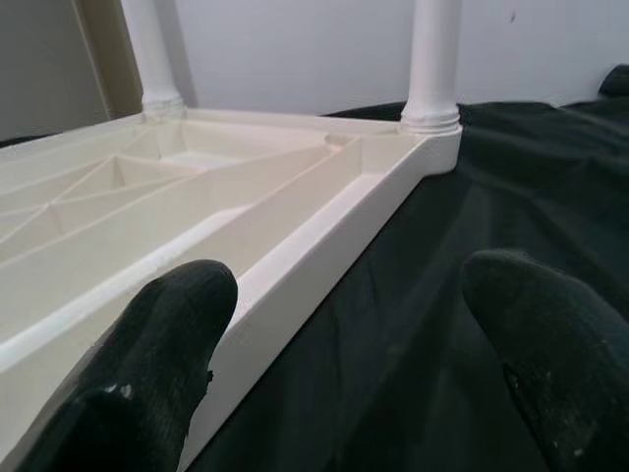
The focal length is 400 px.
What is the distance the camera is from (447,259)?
21.2 cm

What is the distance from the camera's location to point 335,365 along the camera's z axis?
0.511 ft

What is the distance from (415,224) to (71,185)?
0.241m

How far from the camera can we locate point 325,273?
189 millimetres

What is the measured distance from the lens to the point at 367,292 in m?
0.195

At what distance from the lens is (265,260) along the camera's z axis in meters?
0.202

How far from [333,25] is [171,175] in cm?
30.2

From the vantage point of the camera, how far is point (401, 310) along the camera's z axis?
0.181 metres

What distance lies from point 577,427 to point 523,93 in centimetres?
53.7

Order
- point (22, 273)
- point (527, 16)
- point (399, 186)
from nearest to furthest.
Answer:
point (22, 273) → point (399, 186) → point (527, 16)

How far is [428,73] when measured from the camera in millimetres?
296

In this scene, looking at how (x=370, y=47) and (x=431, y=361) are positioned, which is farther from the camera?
(x=370, y=47)

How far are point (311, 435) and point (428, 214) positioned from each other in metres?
0.167

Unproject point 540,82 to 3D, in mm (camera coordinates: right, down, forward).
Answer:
(284, -189, 500)

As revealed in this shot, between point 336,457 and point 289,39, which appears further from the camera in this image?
point 289,39

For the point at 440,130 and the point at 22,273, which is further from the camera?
the point at 440,130

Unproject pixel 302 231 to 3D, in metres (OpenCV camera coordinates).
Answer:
(-0.007, 0.000, 0.228)

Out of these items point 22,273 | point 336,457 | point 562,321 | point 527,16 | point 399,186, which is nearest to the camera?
point 562,321

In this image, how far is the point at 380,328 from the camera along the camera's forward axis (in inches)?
6.77

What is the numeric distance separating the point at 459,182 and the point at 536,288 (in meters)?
0.233

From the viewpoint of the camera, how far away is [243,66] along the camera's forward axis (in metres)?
0.493

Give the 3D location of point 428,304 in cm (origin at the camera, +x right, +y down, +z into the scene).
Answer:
(5.2, 3.4, 18.2)

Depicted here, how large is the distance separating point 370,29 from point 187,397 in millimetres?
492
